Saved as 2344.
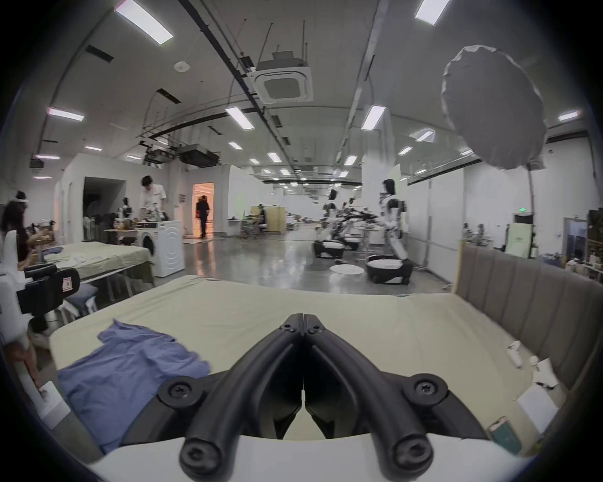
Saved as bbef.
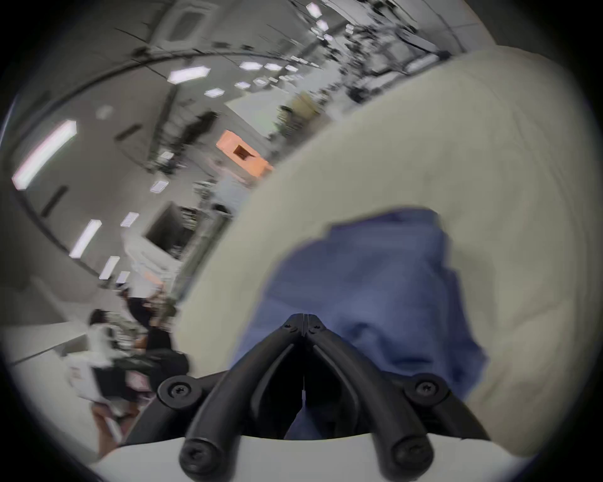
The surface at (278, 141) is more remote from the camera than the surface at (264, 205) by 6.0 meters.
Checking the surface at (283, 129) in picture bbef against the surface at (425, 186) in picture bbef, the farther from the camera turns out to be the surface at (283, 129) in picture bbef.
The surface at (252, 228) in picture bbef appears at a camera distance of 0.6 meters.
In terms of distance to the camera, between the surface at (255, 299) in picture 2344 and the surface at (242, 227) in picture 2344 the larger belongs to the surface at (242, 227) in picture 2344.
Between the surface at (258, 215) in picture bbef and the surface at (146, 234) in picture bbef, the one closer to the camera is the surface at (258, 215) in picture bbef.
